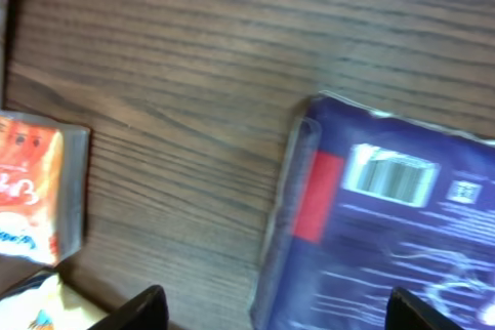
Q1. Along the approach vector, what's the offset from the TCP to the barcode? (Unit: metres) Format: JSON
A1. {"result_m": 0.048}

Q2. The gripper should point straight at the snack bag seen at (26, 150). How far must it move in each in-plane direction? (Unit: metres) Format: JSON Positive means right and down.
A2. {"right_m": -0.122, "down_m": -0.019}

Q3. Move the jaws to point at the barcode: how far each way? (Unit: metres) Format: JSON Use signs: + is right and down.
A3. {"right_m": 0.046, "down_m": -0.020}

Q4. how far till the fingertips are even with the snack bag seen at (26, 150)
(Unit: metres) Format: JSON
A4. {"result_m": 0.081}

